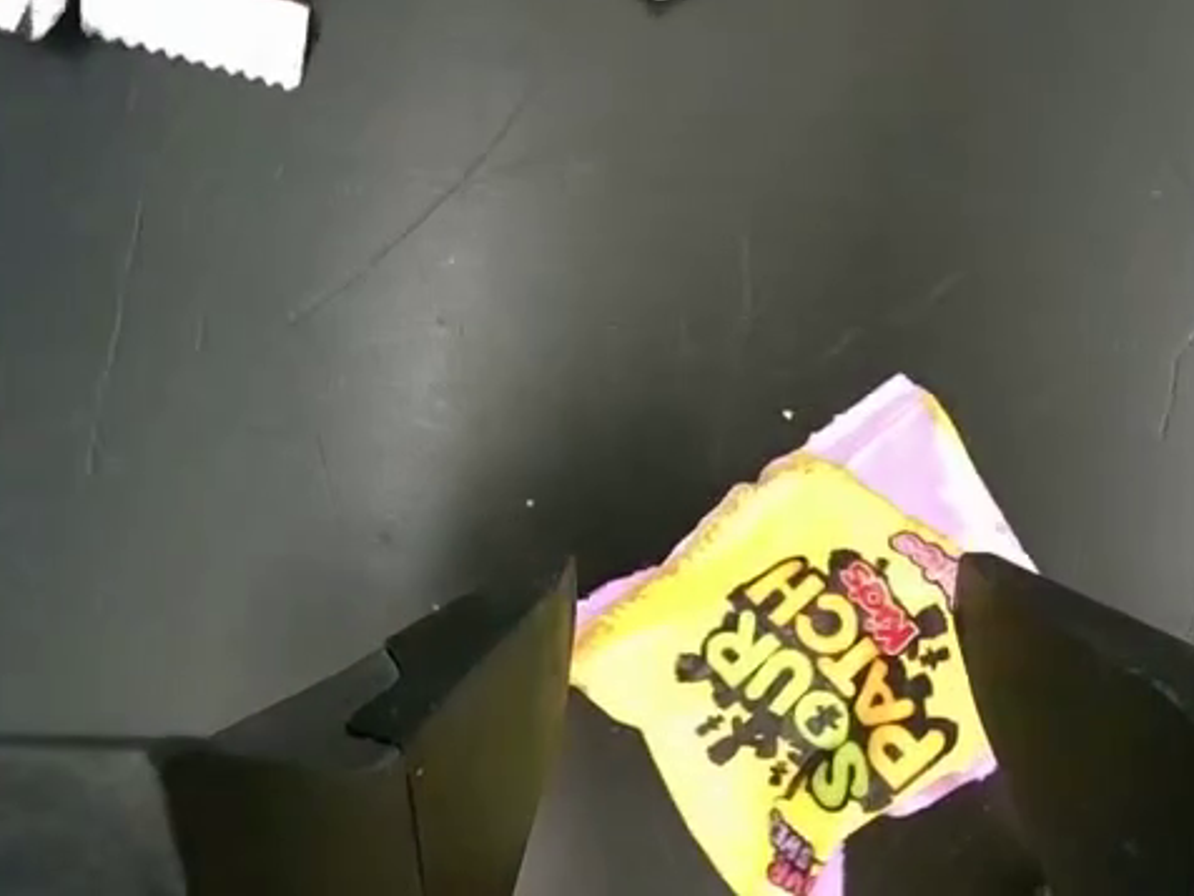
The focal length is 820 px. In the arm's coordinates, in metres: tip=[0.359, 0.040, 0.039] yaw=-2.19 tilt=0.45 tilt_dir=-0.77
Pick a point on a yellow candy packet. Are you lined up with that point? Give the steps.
Yellow candy packet: at (818, 668)
Where the gripper would land: (761, 589)
Gap right in the image ~ 0.008 m
Gap up in the image ~ -0.011 m
Image right, in the arm's axes = (cos(yaw), sin(yaw)) = (cos(-2.19), sin(-2.19)) = (-0.580, -0.814)
Image up, in the arm's axes = (-sin(yaw), cos(yaw)) = (0.814, -0.580)
Move = gap right * image right + gap up * image up = 0.008 * (-0.580, -0.814) + (-0.011) * (0.814, -0.580) = (-0.014, 0.000) m
Goal = tip + move = (0.359, 0.040) + (-0.014, 0.000) = (0.345, 0.040) m
Distance to move = sqrt((-0.014)**2 + 0.000**2) = 0.014 m
Lined up (within 0.02 m)? 0.014 < 0.02, so yes
